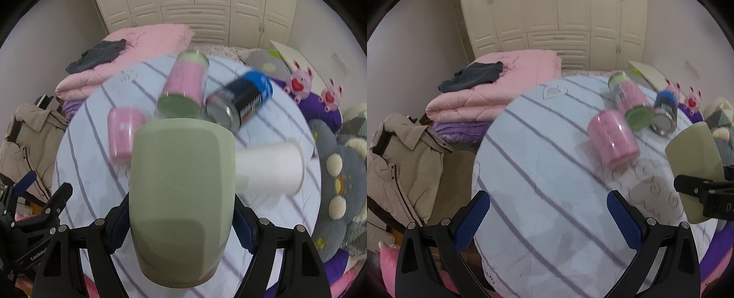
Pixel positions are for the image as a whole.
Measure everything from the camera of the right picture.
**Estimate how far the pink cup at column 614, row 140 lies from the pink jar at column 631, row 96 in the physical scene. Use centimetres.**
approximately 11.3 cm

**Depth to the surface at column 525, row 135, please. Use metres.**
approximately 0.244 m

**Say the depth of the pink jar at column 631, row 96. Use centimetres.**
approximately 20.6 cm

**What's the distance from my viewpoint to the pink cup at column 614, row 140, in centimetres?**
approximately 16.5 cm

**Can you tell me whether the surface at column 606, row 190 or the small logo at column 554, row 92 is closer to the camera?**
the surface at column 606, row 190

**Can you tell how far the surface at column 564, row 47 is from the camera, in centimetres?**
approximately 143.4 cm

